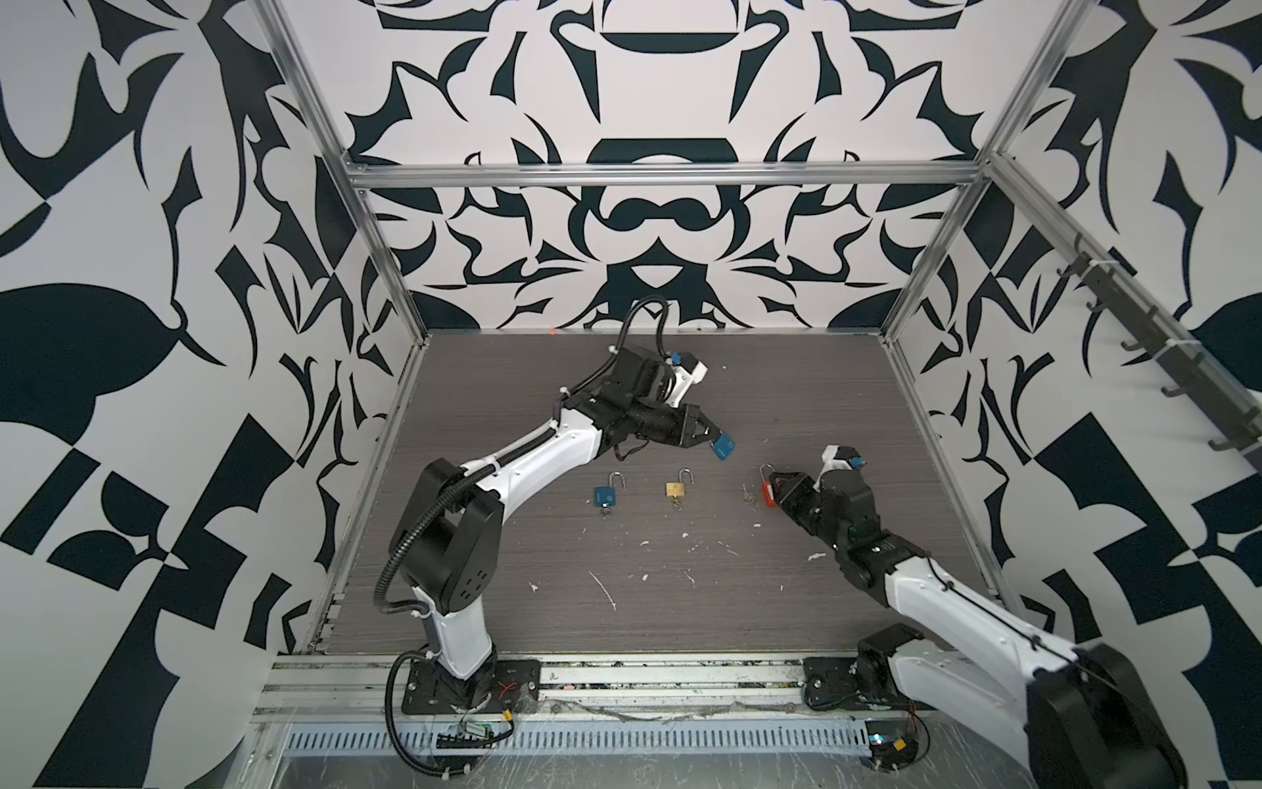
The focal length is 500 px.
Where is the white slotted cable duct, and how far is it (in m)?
(584, 738), 0.716 m
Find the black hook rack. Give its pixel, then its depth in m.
(1243, 423), 0.512 m
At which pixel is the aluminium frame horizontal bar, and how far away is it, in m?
(952, 173), 0.965 m
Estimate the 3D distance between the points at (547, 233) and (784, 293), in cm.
58.1
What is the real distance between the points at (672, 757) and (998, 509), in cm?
72.0
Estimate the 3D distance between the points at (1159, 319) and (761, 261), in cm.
66.3
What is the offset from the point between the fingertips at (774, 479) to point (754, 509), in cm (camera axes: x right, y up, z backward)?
-1.9, -6.8, -6.3
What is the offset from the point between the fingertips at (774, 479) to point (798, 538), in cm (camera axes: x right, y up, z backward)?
5.2, -11.3, -3.0
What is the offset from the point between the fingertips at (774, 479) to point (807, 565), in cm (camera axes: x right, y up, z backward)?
5.8, -15.2, 0.1
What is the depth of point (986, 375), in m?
0.959
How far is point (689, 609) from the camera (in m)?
0.834
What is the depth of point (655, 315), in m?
1.263
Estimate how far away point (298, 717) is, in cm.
73.1
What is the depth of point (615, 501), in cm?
94.9
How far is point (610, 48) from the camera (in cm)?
80.0
